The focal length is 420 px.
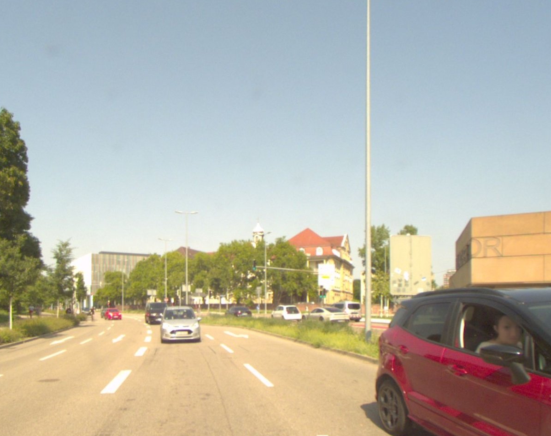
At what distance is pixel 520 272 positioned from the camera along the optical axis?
3203 centimetres

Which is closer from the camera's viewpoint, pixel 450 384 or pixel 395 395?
pixel 450 384

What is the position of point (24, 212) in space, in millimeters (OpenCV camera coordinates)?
(-19326, -672, 30005)

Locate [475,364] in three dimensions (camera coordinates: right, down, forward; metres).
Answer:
(1.75, 1.33, 3.99)

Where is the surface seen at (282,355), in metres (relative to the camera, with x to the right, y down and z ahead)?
(0.16, 4.34, 13.06)

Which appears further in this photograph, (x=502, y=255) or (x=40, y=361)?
(x=502, y=255)

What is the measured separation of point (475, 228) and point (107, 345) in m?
27.1

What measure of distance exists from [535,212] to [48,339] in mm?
32221

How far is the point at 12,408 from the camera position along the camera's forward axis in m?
5.94

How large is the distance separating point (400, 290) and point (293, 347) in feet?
16.7

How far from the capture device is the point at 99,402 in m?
6.54

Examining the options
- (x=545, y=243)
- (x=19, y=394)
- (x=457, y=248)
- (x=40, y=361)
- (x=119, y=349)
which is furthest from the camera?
(x=457, y=248)

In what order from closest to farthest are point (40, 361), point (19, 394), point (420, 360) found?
point (420, 360), point (19, 394), point (40, 361)

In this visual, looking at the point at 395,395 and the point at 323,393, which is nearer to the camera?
the point at 395,395

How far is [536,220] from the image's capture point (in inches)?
1280

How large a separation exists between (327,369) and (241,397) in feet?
12.3

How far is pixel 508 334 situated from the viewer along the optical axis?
539 centimetres

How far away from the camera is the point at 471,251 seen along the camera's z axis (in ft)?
113

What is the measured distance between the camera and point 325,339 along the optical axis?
1402 cm

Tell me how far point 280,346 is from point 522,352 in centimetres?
1216

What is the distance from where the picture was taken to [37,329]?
20646 mm

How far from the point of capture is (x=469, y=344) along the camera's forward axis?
395 centimetres

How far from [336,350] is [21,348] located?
13.2 m
